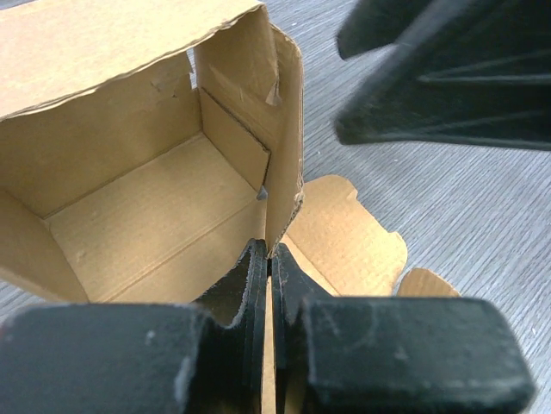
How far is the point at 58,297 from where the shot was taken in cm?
14.1

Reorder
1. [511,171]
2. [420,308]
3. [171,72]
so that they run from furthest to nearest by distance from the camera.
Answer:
[511,171] → [171,72] → [420,308]

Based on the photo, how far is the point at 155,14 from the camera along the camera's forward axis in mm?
109

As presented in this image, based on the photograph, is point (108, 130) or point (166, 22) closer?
point (166, 22)

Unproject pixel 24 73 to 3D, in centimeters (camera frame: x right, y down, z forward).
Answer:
(-7.2, -3.8, 9.5)

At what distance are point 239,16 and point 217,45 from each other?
1.47 inches

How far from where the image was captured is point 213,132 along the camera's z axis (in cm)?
20.2

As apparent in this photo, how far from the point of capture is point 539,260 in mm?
211

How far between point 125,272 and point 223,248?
53 mm

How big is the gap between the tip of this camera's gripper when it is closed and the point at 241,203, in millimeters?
60

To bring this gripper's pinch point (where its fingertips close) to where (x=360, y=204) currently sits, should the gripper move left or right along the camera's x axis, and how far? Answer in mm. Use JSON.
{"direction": "right", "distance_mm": 56}

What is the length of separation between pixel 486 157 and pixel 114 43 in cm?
24.5

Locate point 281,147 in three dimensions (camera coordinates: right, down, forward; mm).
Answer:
(2, -26, 147)

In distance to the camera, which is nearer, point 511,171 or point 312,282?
point 312,282

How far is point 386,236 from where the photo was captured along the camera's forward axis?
203 millimetres

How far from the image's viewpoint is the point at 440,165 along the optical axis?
232 mm

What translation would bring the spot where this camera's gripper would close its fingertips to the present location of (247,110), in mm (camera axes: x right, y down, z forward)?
(-10, -63, 6)

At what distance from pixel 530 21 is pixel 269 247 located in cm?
11.0

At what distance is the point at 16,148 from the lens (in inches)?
5.44

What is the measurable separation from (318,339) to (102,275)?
0.565 ft

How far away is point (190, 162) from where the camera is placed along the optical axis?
0.681 ft

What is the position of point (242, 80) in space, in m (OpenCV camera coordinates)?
(-0.014, -0.054, 0.144)

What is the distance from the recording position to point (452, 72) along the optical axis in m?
0.10

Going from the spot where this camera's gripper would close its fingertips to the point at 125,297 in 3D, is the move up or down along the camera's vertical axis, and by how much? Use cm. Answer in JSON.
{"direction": "down", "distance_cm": 2.8}

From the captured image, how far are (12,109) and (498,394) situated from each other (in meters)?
0.12

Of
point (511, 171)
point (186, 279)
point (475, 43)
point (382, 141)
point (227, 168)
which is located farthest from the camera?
point (511, 171)

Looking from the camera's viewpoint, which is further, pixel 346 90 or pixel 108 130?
pixel 346 90
